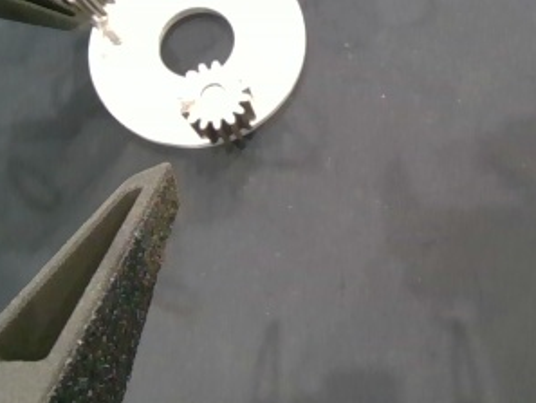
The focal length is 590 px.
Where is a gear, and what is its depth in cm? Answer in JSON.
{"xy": [217, 109], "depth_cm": 33.1}
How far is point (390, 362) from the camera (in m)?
0.324
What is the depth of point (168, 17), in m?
0.381
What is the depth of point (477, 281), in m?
0.334
